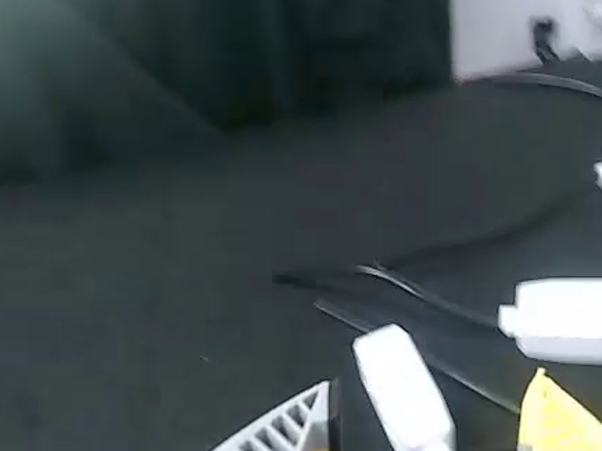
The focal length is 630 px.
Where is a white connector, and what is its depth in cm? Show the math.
Pixel: (402, 390)
Edge pixels: (378, 417), (438, 389)
Apparent span = sqrt((438 - 378)^2 + (417 - 389)^2) = 66 px
True span ≈ 2.5 cm
Distance = focal length * true span / apparent span = 630 * 2.5 / 66 = 23.9 cm
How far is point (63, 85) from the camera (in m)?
0.433
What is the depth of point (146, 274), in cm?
35.7
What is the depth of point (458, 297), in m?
0.312
